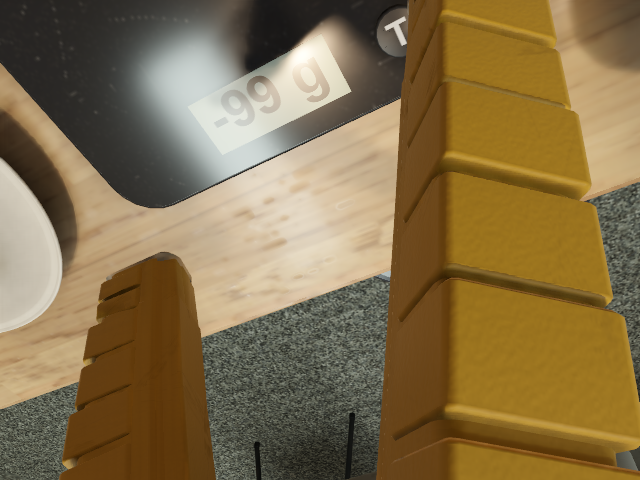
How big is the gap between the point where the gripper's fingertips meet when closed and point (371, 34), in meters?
0.09

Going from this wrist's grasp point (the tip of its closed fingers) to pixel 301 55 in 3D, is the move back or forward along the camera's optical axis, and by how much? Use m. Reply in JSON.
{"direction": "forward", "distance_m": 0.053}

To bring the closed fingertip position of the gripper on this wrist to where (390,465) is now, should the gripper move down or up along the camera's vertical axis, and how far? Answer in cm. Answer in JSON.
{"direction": "down", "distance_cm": 2.4}

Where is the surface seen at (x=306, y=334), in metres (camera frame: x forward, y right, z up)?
(1.654, -0.042, -0.295)

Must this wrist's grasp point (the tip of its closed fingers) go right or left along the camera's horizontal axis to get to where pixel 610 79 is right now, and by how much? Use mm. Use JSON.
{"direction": "right", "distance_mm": 103}

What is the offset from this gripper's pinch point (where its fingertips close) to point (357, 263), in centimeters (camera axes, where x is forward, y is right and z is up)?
(13.6, 0.7, -1.5)

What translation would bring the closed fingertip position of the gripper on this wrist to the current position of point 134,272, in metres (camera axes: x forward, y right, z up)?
(0.003, -0.062, -0.012)

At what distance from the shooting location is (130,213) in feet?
0.87

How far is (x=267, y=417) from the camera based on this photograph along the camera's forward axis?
1.94 metres

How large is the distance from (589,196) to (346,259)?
11.9 cm

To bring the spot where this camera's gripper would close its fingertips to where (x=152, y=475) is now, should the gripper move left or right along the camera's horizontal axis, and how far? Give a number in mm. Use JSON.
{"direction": "left", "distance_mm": 41}

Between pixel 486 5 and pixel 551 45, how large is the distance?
1.0 cm

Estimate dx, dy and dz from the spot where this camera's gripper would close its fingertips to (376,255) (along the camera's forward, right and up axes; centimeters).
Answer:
(13.2, 1.7, -1.1)

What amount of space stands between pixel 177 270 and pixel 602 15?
7.01 inches

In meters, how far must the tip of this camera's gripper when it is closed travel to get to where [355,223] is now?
0.12

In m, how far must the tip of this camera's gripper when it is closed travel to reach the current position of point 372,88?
0.08

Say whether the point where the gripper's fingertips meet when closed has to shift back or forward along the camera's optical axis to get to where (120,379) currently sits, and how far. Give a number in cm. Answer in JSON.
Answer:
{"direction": "back", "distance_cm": 2.9}

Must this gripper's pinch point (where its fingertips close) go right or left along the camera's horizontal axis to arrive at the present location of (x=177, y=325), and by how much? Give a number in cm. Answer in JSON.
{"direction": "left", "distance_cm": 4.5}

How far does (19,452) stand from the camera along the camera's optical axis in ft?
7.21

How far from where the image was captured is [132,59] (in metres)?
0.20
